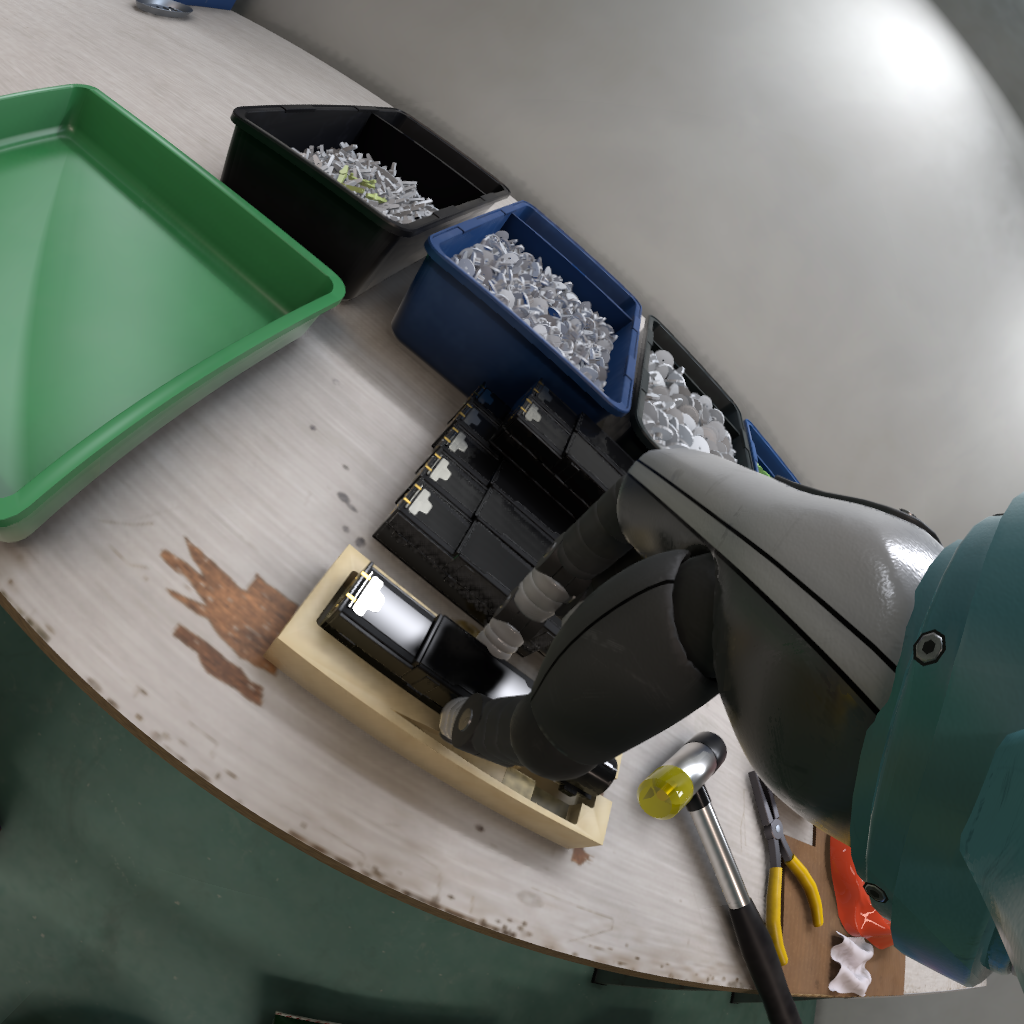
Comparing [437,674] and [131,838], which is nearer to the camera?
[437,674]

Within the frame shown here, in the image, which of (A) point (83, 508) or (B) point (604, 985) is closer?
(A) point (83, 508)

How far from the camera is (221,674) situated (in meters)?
0.144

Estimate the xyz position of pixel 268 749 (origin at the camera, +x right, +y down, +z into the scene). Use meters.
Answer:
(-0.076, 0.075, 0.141)

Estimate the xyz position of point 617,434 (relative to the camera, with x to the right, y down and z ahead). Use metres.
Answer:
(0.063, -0.047, 0.310)

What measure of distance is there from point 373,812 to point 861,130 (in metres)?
0.859

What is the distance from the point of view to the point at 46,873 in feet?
1.329

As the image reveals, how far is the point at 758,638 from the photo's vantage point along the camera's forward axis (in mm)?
63

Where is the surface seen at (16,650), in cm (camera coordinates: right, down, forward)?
(-77.2, 21.6, 54.0)

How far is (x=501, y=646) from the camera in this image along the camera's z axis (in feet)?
0.574

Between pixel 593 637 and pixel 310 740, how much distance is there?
115mm

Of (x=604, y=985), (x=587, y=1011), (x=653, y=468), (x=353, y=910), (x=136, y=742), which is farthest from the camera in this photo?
(x=604, y=985)

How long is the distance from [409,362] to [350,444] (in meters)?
0.083

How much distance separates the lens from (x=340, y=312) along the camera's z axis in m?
0.275

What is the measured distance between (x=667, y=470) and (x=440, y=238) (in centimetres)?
21.2

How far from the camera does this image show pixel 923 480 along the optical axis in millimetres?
724

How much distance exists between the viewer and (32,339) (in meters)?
0.139

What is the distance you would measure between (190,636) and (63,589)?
0.150 ft

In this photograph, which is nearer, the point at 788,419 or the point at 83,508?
the point at 83,508

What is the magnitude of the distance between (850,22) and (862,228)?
0.308 meters

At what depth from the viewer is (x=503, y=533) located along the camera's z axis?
8.89 inches

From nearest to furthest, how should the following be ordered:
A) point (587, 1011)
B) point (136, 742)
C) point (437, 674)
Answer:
point (437, 674) → point (136, 742) → point (587, 1011)

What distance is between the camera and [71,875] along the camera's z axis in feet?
1.414
